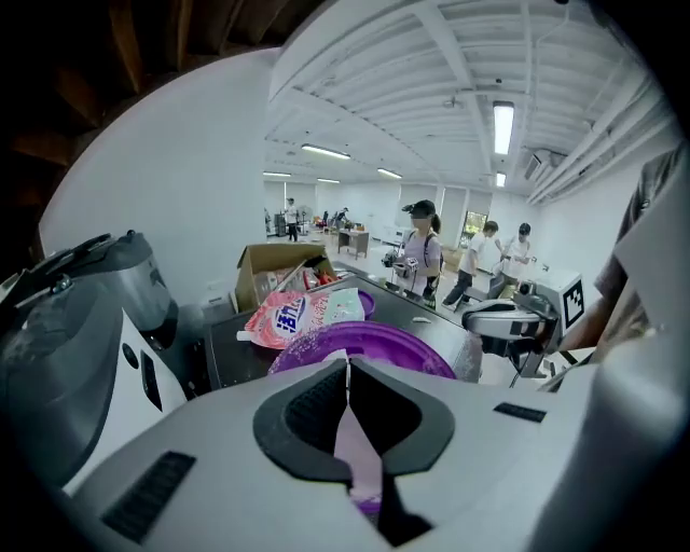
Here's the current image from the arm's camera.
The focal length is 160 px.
Question: What is the distance between the camera and the spot at (348, 257)? (in meters) Tell me briefly.
Answer: Close to 4.47 meters.

Question: depth of the spot at (322, 344)
(in meters) Tell me briefly.
Answer: It's roughly 0.18 meters from the lens.

Question: closer to camera: the spot at (323, 178) or the spot at (251, 297)? Tell me briefly.
Answer: Looks like the spot at (251, 297).

Question: For the spot at (395, 132) and the spot at (369, 220), whose distance to the camera is larger? Tell me briefly.
Answer: The spot at (369, 220) sits farther back.

Question: Tell me how far into the scene the spot at (459, 204) sits, measured from the camera. (in meters) Tell me briefly.
Answer: Roughly 3.95 meters.

